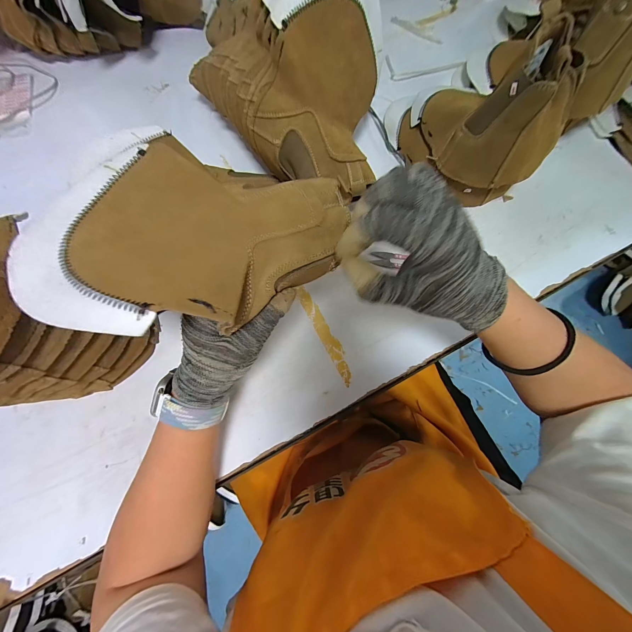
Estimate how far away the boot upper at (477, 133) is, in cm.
38.9
